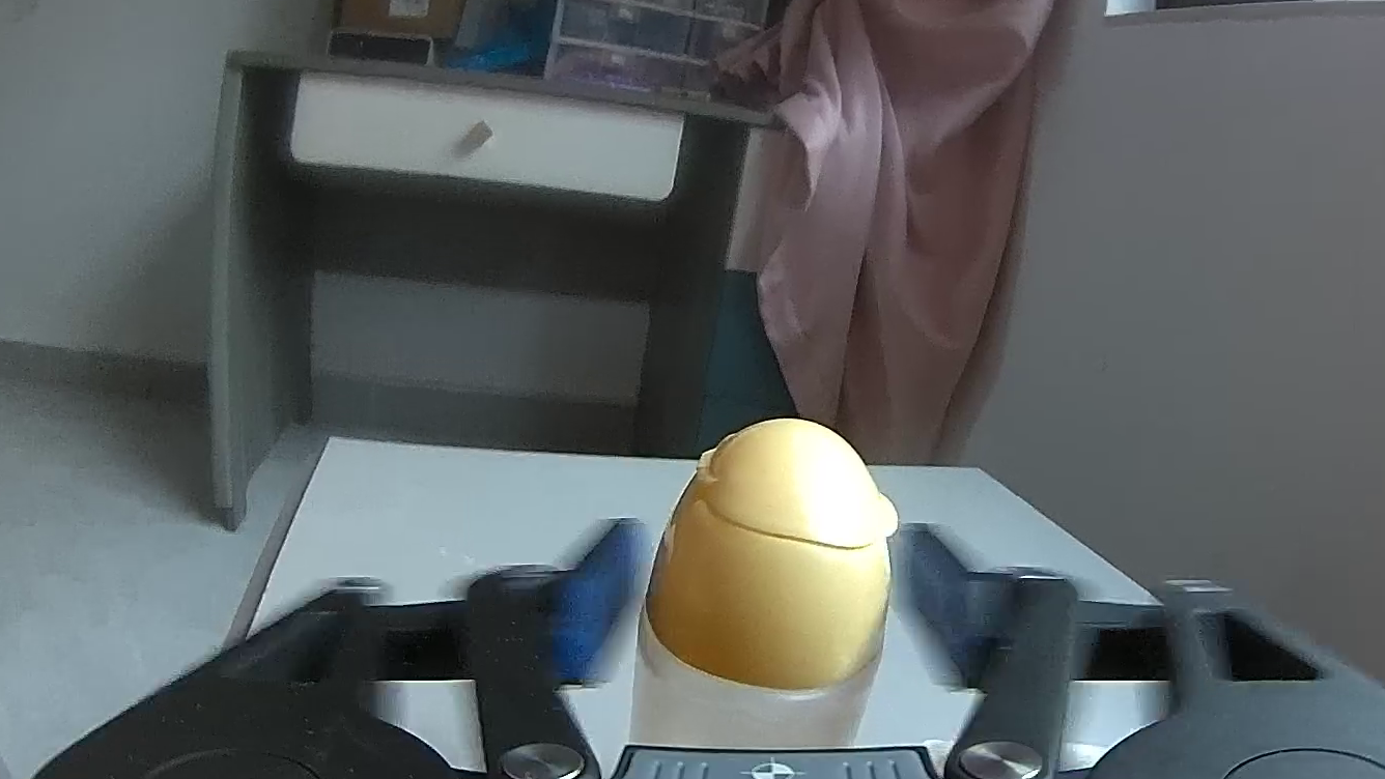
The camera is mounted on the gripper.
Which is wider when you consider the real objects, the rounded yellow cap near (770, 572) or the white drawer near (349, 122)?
the white drawer
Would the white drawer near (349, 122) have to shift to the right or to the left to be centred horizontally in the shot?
right
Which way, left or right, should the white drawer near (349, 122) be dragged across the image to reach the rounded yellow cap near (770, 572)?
right
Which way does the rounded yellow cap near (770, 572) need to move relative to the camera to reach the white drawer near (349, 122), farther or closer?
farther
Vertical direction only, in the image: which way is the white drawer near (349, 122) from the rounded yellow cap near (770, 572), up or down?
up
